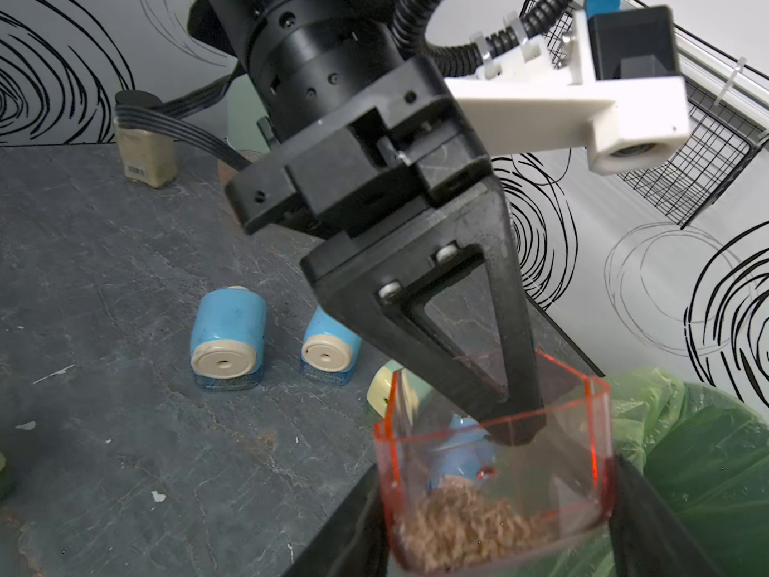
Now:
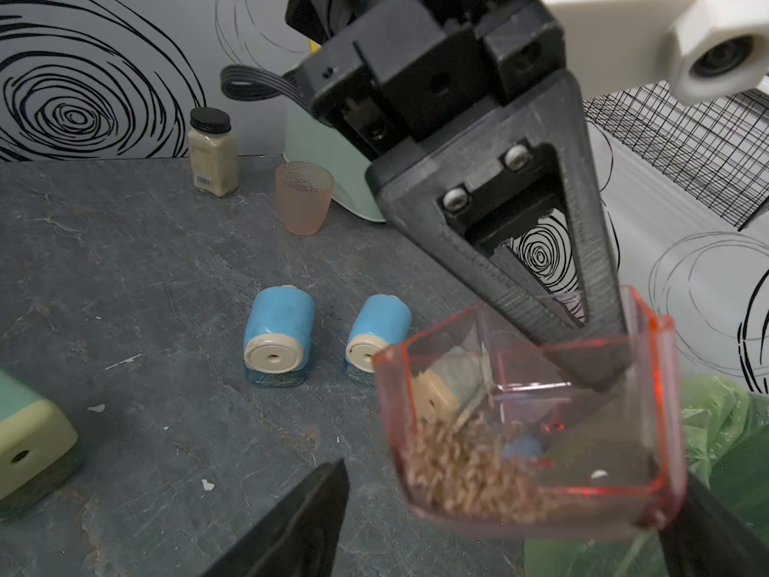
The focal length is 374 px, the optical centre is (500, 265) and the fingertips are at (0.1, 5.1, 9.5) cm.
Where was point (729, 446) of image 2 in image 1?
[666, 431]
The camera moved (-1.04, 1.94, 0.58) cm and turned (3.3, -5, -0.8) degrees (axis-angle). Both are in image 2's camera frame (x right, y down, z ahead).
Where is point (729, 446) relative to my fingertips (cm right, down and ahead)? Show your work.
Match in image 1: (666, 431)
Lens distortion: small
Without the rotation = (666, 431) rotated by (-3.3, 5, 0.8) degrees = (710, 468)
Disparity in y = 468 - 446 = 22 px
Pixels from centre = 468 - 265 = 203 px
Depth = (focal length * move down - pixels from centre * move ahead) / disparity = (374 * 1.94 - 203 * 0.58) / 22 = (725.56 - 117.74) / 22 = 607.82 / 22 = 27.6 cm
Right of the camera ~ 16.9 cm
Down from the camera ~ 12.5 cm
From the fingertips = (right, down, depth) - fingertips = (16.9, 12.5, 27.6) - (0.1, 5.1, 9.5) = (16.8, 7.4, 18.1) cm
Would the fingertips close on that exact spot? no
